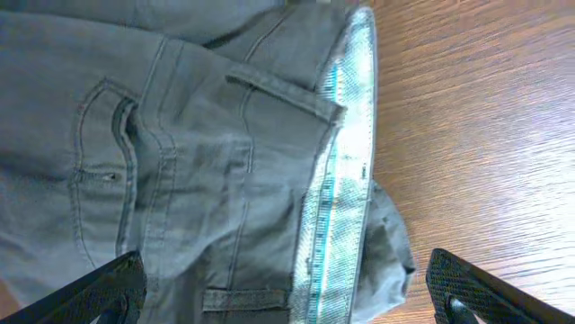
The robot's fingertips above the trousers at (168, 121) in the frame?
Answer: no
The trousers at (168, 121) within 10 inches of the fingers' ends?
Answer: yes
